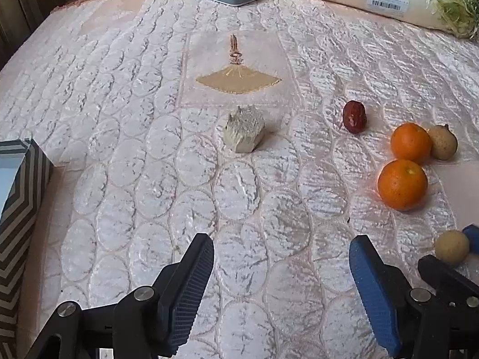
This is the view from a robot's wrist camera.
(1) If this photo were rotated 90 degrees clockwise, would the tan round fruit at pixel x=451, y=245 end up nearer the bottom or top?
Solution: bottom
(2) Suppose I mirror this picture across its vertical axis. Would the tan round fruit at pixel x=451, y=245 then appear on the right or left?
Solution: left
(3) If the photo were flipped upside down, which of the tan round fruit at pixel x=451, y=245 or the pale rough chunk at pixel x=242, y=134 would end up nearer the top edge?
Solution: the tan round fruit
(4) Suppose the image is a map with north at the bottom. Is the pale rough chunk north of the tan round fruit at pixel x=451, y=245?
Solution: no
